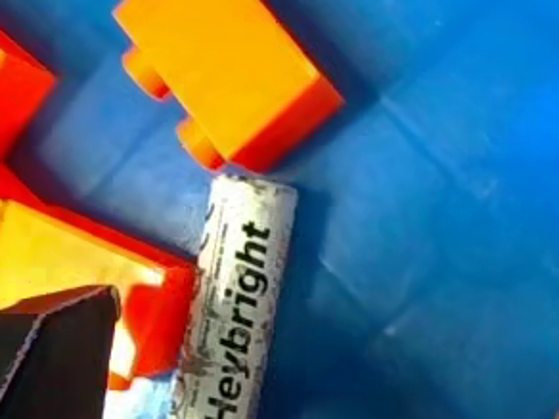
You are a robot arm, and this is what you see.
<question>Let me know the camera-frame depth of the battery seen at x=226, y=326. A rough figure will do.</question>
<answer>Approximately 11cm.</answer>
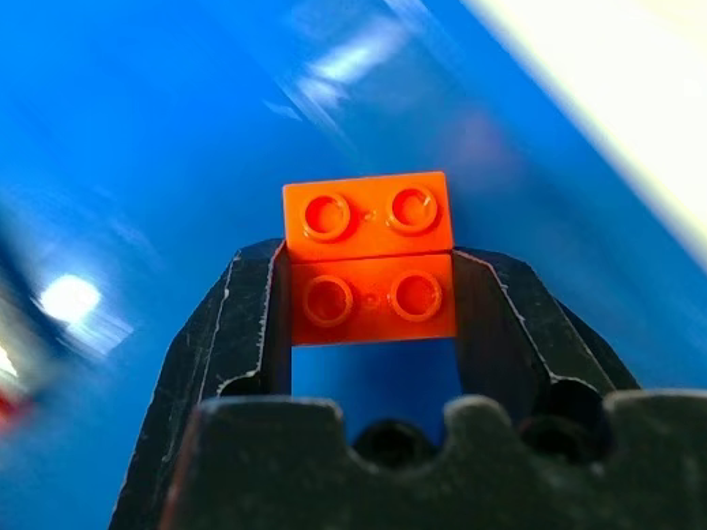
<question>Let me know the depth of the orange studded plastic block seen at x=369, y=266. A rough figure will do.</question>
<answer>Approximately 10cm.</answer>
